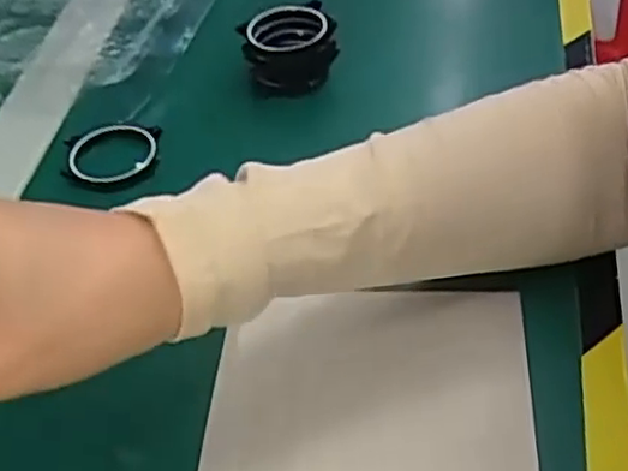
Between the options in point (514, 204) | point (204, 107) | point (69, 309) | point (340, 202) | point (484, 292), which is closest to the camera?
point (69, 309)

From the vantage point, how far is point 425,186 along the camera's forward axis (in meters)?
0.292

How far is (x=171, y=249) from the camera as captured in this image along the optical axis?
24.5 centimetres

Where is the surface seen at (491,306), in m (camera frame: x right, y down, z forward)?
(0.079, 0.032, 0.353)

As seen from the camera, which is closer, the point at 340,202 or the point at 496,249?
the point at 340,202

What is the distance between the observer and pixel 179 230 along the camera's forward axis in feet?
0.813

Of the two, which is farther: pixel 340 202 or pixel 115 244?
pixel 340 202

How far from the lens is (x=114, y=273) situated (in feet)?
0.778

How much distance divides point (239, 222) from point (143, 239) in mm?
30

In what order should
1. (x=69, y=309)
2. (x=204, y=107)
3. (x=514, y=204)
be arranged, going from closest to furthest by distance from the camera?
(x=69, y=309)
(x=514, y=204)
(x=204, y=107)

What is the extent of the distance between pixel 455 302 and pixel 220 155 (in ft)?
1.170

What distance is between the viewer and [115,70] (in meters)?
0.488

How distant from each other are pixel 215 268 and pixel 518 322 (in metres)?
0.158

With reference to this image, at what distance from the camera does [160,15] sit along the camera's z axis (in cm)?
53.0

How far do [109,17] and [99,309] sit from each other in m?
0.337

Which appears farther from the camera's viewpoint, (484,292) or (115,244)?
(484,292)

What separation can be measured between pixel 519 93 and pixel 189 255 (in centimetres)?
16.1

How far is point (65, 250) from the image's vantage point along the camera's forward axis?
235 millimetres

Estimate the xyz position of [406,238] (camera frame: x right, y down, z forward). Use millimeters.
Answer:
(34, 1, 294)

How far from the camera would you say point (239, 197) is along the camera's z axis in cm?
26.5

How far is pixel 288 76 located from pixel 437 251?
7.51 inches

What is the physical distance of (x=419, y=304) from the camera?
14.03 inches

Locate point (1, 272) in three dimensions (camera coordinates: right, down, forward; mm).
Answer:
(-84, 10, 227)
